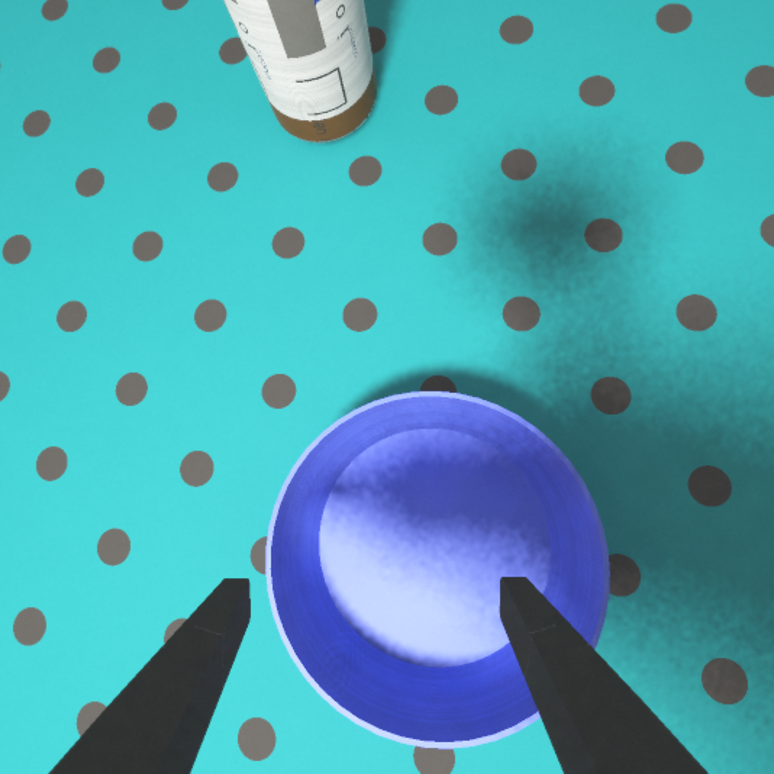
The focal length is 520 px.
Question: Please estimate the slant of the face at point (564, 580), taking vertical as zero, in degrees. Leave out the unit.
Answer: 14

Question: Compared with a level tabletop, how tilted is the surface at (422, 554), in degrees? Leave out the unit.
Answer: 0

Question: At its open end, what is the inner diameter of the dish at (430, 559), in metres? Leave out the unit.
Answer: 0.111

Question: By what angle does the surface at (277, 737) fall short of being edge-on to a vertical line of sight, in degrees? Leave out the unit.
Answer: 90

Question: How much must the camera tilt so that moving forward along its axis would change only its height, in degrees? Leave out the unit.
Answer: 11

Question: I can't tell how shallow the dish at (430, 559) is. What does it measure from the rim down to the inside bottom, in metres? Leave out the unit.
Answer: 0.043

